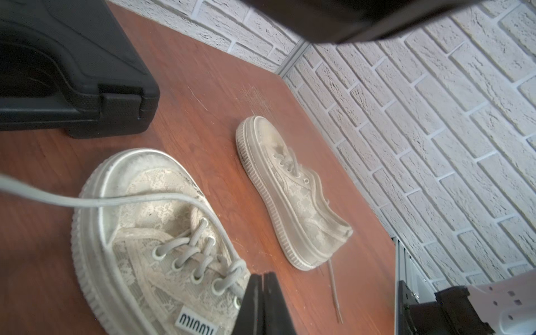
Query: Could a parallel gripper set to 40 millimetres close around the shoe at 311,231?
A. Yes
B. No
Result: B
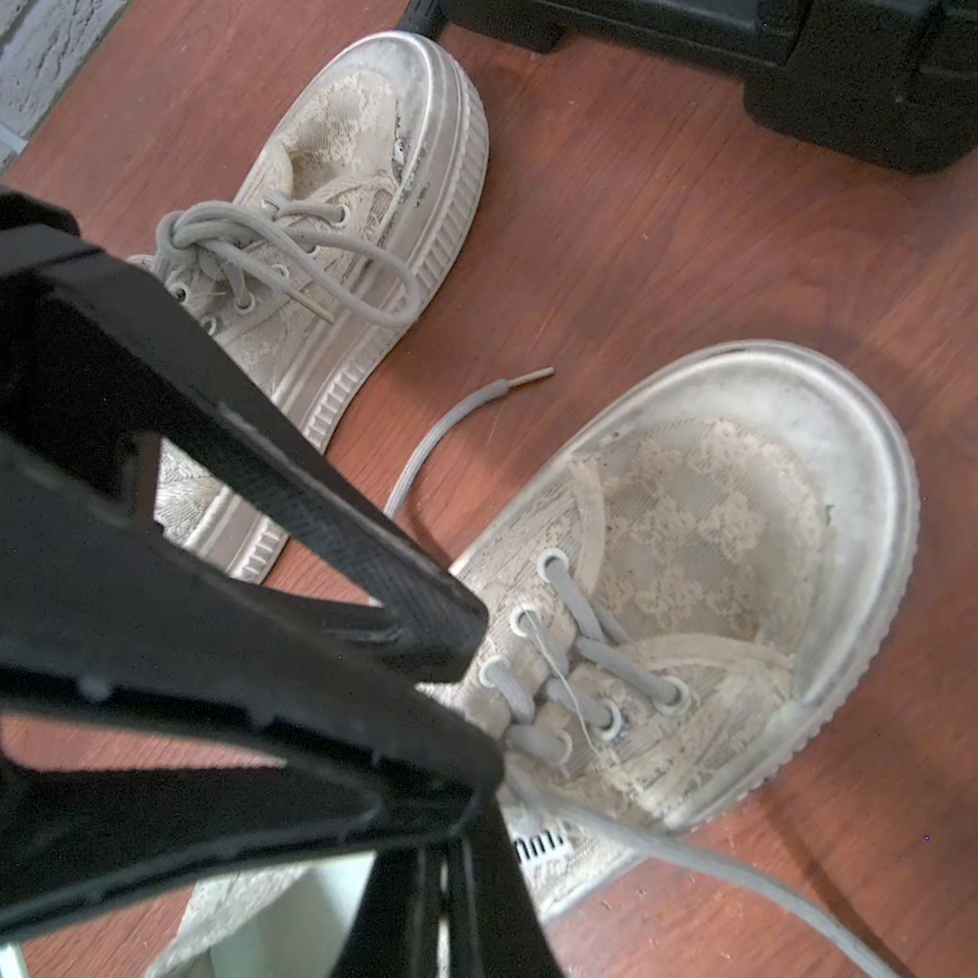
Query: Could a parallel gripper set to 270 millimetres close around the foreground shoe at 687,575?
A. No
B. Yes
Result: B
